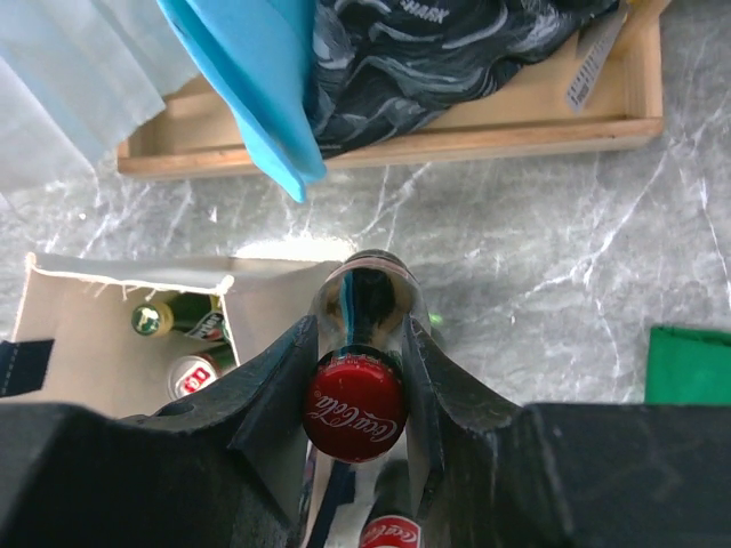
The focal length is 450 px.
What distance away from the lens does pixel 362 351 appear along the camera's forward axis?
0.374ft

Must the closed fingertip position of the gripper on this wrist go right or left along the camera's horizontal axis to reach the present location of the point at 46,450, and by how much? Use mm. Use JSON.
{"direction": "left", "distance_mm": 18}

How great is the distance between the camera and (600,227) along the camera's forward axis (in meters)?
0.48

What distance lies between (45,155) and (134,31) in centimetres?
12.5

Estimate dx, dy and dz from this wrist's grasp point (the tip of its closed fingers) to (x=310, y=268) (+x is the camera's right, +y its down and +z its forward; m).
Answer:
(-0.054, -0.021, 0.265)

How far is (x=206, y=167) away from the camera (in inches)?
19.19

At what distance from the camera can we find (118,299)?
340 millimetres

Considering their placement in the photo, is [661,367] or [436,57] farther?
[661,367]

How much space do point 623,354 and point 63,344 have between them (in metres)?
0.51

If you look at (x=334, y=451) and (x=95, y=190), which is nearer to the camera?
(x=334, y=451)

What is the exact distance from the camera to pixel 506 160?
1.612 ft

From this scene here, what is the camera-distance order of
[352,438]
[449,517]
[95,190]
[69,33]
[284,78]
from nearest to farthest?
[449,517] < [352,438] < [284,78] < [69,33] < [95,190]

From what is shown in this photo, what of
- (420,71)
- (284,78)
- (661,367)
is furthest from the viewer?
(661,367)

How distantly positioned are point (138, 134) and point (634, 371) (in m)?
0.61

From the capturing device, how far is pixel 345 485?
0.50 m

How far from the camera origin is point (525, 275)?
48.8 centimetres

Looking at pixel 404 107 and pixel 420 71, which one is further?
pixel 404 107

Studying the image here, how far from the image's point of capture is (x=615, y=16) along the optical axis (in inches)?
15.22

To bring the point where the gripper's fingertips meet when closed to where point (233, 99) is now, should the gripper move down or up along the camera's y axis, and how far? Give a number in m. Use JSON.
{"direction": "up", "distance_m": 0.098}

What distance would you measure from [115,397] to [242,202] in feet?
0.83

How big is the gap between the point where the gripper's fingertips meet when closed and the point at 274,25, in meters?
0.14

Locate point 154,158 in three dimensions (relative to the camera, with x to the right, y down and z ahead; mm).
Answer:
(-243, -125, 493)

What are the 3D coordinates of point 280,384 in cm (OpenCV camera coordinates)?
(-1.9, 2.3, 9.1)

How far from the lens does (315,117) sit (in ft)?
1.01

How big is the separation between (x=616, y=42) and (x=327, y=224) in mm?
349

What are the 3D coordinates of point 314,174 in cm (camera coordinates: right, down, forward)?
(-4.5, -7.4, 34.1)

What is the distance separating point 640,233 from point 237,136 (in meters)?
0.46
